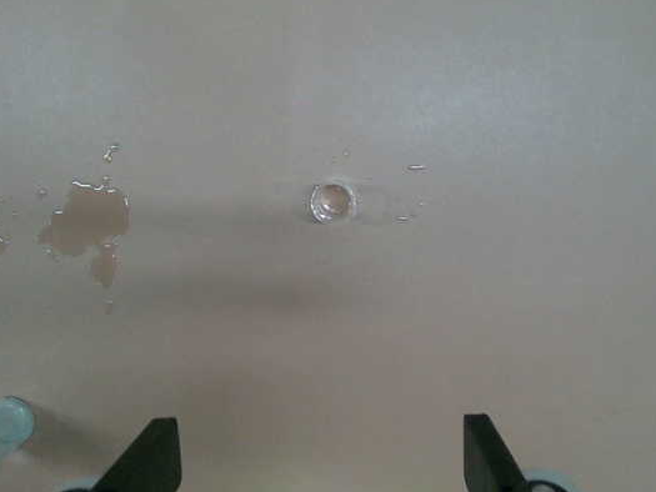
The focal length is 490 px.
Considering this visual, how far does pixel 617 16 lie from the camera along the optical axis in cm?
55.0

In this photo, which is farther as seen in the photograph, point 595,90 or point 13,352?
point 13,352

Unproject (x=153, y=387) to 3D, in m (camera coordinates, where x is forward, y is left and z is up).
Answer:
(0.685, 0.243, -0.198)

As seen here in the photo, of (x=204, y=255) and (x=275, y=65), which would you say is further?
(x=204, y=255)

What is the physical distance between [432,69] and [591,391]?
48.1 cm

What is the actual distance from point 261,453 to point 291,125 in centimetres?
45.8

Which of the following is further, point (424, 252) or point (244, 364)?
point (244, 364)

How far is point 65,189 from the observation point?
0.638 m

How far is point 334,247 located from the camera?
62.9 cm

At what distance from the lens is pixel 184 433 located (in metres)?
0.696

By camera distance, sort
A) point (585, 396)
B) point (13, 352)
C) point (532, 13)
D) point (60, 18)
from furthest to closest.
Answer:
point (13, 352) > point (585, 396) > point (60, 18) > point (532, 13)

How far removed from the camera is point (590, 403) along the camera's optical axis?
645 millimetres

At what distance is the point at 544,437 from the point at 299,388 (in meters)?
0.350

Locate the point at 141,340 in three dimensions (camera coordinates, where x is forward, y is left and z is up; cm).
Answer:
(67.2, 25.3, -12.9)

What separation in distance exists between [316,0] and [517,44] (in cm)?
24.5

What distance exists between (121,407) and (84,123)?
15.35 inches

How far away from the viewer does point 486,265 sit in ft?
2.030

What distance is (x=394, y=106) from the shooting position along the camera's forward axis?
58.9cm

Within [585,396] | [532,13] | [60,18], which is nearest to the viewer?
[532,13]

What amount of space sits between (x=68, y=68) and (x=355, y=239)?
1.352ft

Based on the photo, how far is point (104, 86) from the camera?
1.997ft

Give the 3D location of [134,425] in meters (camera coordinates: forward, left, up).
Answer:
(0.698, 0.274, -0.255)

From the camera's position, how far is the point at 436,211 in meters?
0.610
